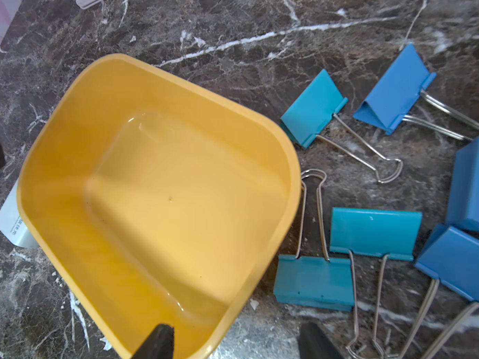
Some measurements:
For the fingers to line up with the yellow storage box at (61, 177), the hand should shift 7.1 inches left.
From the hand's current position, the binder clips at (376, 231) are to the right.
Projected onto the approach axis, the distance from the fingertips to the yellow storage box comes to 6.5 inches.
